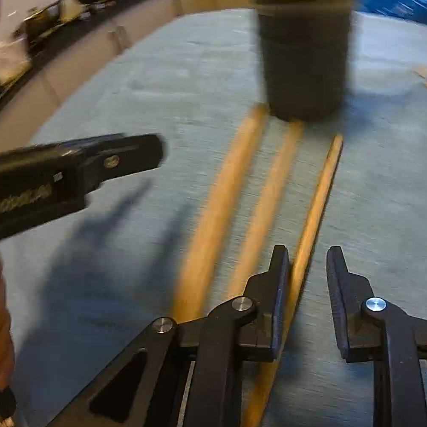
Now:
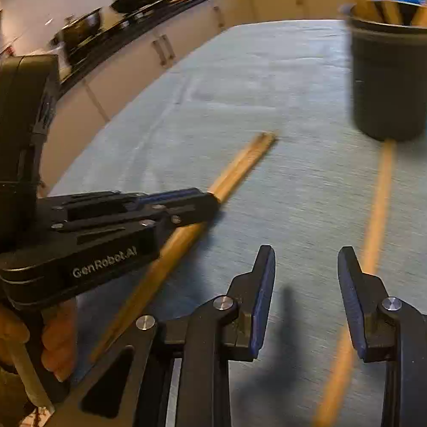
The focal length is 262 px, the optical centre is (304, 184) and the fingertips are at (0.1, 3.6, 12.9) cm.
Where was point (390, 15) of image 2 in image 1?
out of view
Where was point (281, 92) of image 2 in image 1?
[206, 78]
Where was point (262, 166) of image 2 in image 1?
[171, 151]
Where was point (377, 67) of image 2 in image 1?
[283, 44]
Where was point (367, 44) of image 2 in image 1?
[271, 21]
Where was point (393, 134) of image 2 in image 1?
[301, 113]
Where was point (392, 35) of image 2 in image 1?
[292, 7]
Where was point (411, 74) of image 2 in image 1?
[316, 48]
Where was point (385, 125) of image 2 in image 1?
[293, 104]
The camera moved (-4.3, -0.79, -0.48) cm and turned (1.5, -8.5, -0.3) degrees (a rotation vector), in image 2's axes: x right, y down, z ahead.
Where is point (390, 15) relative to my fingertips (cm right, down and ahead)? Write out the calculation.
Same point in image 1: out of view, so can't triangulate
Depth by eye ≈ 17.1 cm
Right of the camera ≈ 7.0 cm
Down from the camera ≈ -13.7 cm
From the fingertips = (right, down, depth) - fingertips = (7.0, -13.7, 17.1) - (0.1, 3.6, 12.9) = (6.9, -17.3, 4.2) cm
Would closing now pinch that exact spot? no
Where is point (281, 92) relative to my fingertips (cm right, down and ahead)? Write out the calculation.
Same point in image 1: (206, 78)
Lens distortion: too large to triangulate
Depth by eye ≈ 27.7 cm
Right of the camera ≈ -2.5 cm
Down from the camera ≈ -10.2 cm
From the fingertips = (right, down, depth) - fingertips = (-2.5, -10.2, 27.7) - (0.1, 3.6, 12.9) = (-2.6, -13.8, 14.8) cm
Would closing now pinch that exact spot? no
